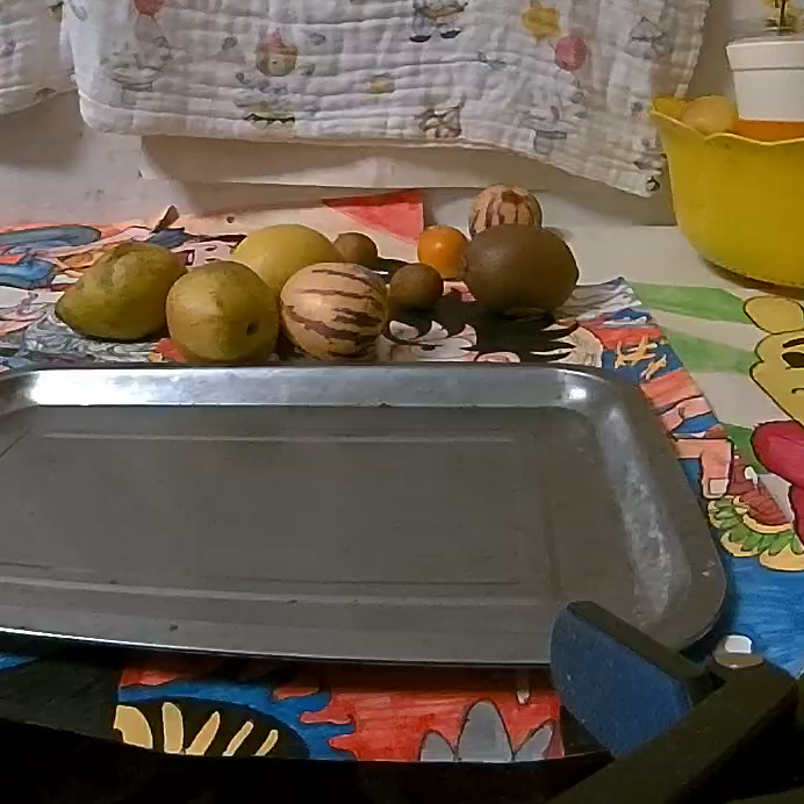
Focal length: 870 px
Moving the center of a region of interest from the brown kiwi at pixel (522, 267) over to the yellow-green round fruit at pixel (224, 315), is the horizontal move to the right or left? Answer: Left.
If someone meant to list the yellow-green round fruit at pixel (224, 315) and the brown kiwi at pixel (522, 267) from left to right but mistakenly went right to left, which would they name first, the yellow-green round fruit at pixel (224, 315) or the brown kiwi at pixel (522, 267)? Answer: The brown kiwi.
